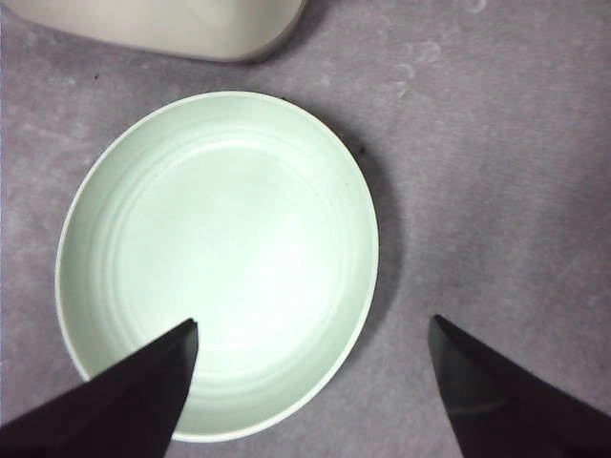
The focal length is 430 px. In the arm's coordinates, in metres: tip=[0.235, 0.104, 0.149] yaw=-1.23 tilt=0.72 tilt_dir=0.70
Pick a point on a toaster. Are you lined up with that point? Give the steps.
Toaster: pixel (182, 23)
Where the gripper would land if it went straight down: (378, 346)
Error right in the picture ≈ -0.098 m
Error up in the picture ≈ 0.177 m
Picture right, in the arm's axes = (cos(yaw), sin(yaw)) = (cos(-1.23), sin(-1.23)) = (0.334, -0.942)
Picture up, in the arm's axes = (-sin(yaw), cos(yaw)) = (0.942, 0.334)
Move = error right × picture right + error up × picture up = -0.098 × (0.334, -0.942) + 0.177 × (0.942, 0.334) = (0.134, 0.151) m
New position = tip + move = (0.235, 0.104) + (0.134, 0.151) = (0.369, 0.255) m
Distance to move = √(0.134² + 0.151²) = 0.202 m
Lined up (within 0.02 m)? 0.202 ≥ 0.02, so no
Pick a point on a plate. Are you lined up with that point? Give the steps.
Plate: pixel (221, 259)
Where the gripper would land if it went straight down: (378, 346)
Error right in the picture ≈ -0.096 m
Error up in the picture ≈ 0.052 m
Picture right, in the arm's axes = (cos(yaw), sin(yaw)) = (cos(-1.23), sin(-1.23)) = (0.334, -0.942)
Picture up, in the arm's axes = (-sin(yaw), cos(yaw)) = (0.942, 0.334)
Move = error right × picture right + error up × picture up = -0.096 × (0.334, -0.942) + 0.052 × (0.942, 0.334) = (0.017, 0.108) m
New position = tip + move = (0.235, 0.104) + (0.017, 0.108) = (0.252, 0.212) m
Distance to move = √(0.017² + 0.108²) = 0.109 m
Lined up (within 0.02 m)? 0.109 ≥ 0.02, so no
